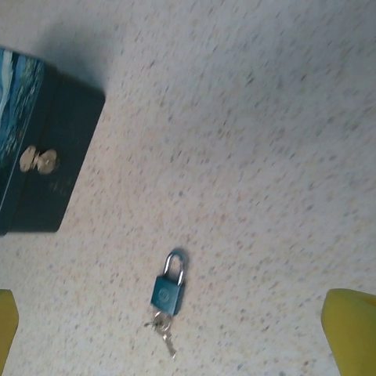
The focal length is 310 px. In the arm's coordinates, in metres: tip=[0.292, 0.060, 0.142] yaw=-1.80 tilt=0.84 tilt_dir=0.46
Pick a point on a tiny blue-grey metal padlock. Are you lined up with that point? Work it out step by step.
Tiny blue-grey metal padlock: at (167, 292)
Where the gripper would land, going straight down: (286, 268)
Gap right in the image ~ -0.091 m
Gap up in the image ~ -0.022 m
Image right, in the arm's axes = (cos(yaw), sin(yaw)) = (cos(-1.80), sin(-1.80)) = (-0.227, -0.974)
Image up, in the arm's axes = (-sin(yaw), cos(yaw)) = (0.974, -0.227)
Move = gap right * image right + gap up * image up = -0.091 * (-0.227, -0.974) + (-0.022) * (0.974, -0.227) = (-0.001, 0.094) m
New position = tip + move = (0.292, 0.060) + (-0.001, 0.094) = (0.291, 0.154) m
Distance to move = sqrt((-0.001)**2 + 0.094**2) = 0.094 m
Lined up (within 0.02 m)? 0.094 >= 0.02, so no
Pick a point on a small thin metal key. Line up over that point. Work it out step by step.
Small thin metal key: at (163, 333)
Where the gripper would land, going straight down: (286, 268)
Gap right in the image ~ -0.101 m
Gap up in the image ~ -0.056 m
Image right, in the arm's axes = (cos(yaw), sin(yaw)) = (cos(-1.80), sin(-1.80)) = (-0.227, -0.974)
Image up, in the arm's axes = (-sin(yaw), cos(yaw)) = (0.974, -0.227)
Move = gap right * image right + gap up * image up = -0.101 * (-0.227, -0.974) + (-0.056) * (0.974, -0.227) = (-0.032, 0.111) m
New position = tip + move = (0.292, 0.060) + (-0.032, 0.111) = (0.260, 0.171) m
Distance to move = sqrt((-0.032)**2 + 0.111**2) = 0.116 m
Already lined up (within 0.02 m)? 0.116 >= 0.02, so no
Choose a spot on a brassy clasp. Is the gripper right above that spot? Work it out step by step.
Brassy clasp: at (38, 159)
Where the gripper would land, going straight down: (286, 268)
Gap right in the image ~ -0.202 m
Gap up in the image ~ 0.095 m
Image right, in the arm's axes = (cos(yaw), sin(yaw)) = (cos(-1.80), sin(-1.80)) = (-0.227, -0.974)
Image up, in the arm's axes = (-sin(yaw), cos(yaw)) = (0.974, -0.227)
Move = gap right * image right + gap up * image up = -0.202 * (-0.227, -0.974) + 0.095 * (0.974, -0.227) = (0.138, 0.175) m
New position = tip + move = (0.292, 0.060) + (0.138, 0.175) = (0.430, 0.235) m
Distance to move = sqrt(0.138**2 + 0.175**2) = 0.223 m
Lined up (within 0.02 m)? 0.223 >= 0.02, so no
